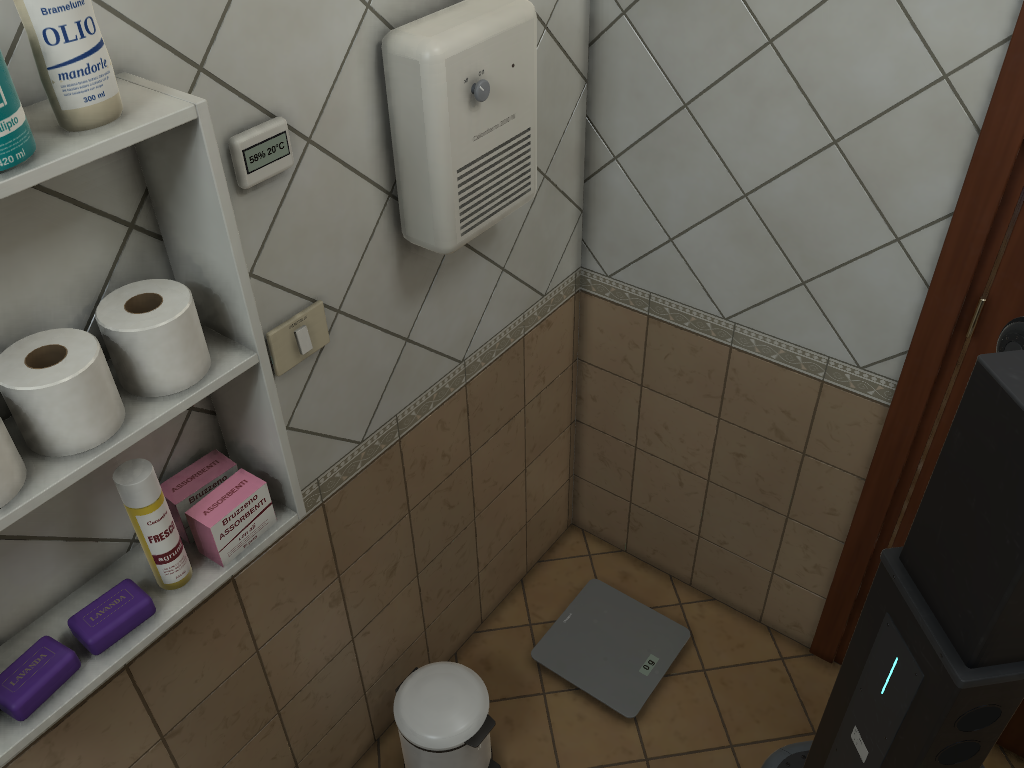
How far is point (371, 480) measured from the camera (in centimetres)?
165.8

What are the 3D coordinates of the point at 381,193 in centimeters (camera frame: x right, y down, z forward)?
(-20.3, -29.6, 138.8)

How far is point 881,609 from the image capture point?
1277mm

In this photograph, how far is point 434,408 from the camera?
5.720 ft

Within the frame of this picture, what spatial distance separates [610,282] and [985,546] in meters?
1.092

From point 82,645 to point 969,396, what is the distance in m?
1.118

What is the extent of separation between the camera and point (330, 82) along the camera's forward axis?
122.0 cm

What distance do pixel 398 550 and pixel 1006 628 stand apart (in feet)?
3.700

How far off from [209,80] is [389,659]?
1.334 m

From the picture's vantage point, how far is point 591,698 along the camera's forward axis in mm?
2144

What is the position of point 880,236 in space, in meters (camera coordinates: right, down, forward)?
(0.643, -0.257, 1.561)

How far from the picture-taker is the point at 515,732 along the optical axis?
2.081 meters

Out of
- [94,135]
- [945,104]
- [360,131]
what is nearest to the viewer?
[94,135]

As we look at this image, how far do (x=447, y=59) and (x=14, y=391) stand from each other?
27.40 inches

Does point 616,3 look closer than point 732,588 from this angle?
Yes

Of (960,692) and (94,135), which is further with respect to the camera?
(960,692)

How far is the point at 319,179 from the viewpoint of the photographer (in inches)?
50.02

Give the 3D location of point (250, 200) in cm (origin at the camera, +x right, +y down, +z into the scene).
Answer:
(-34.6, -24.3, 118.3)

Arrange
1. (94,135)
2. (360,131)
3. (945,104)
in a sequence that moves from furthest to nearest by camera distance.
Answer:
(945,104), (360,131), (94,135)

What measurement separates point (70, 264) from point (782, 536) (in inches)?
64.62

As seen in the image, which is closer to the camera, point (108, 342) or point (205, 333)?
point (108, 342)

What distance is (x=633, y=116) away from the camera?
1.734 m

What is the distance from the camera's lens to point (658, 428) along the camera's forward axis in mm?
2150
